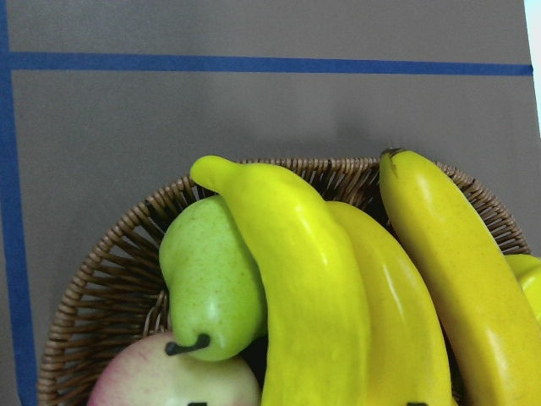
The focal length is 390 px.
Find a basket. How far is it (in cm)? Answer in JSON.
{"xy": [113, 304], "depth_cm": 20.4}
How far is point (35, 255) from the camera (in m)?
0.213
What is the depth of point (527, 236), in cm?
32.8
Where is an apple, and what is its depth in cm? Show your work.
Location: (144, 375)
Edges: (105, 369), (250, 369)
Size in pixels = 250 - 105 = 145 px
Actual size: about 6.6 cm
Depth = focal length * actual size / size in pixels = 390 * 6.6 / 145 = 17.8 cm
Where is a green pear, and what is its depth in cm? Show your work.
Location: (209, 266)
Edges: (205, 198), (219, 359)
Size in pixels = sqrt((219 - 205)^2 + (359 - 198)^2) = 162 px
Actual size: about 7.2 cm
Depth = focal length * actual size / size in pixels = 390 * 7.2 / 162 = 17.3 cm
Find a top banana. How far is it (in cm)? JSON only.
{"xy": [301, 249], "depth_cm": 14.2}
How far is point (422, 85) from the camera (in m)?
0.301
